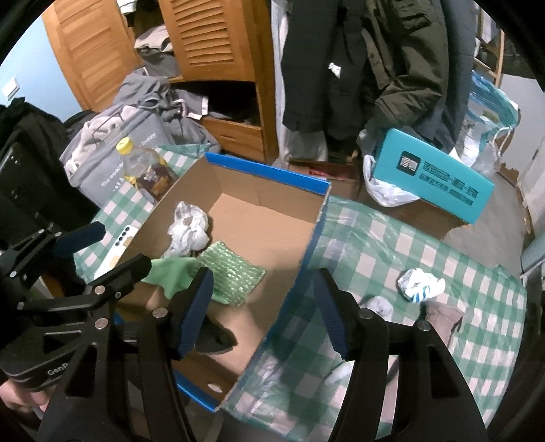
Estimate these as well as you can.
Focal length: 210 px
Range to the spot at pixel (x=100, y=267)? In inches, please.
14.2
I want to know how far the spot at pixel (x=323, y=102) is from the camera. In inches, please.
18.6
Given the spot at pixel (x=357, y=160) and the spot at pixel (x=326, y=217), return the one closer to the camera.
spot at pixel (x=326, y=217)
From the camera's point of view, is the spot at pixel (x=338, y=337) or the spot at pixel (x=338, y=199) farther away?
spot at pixel (x=338, y=199)
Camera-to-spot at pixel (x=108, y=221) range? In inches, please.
17.1
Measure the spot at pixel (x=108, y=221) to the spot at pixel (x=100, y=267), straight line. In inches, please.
5.1
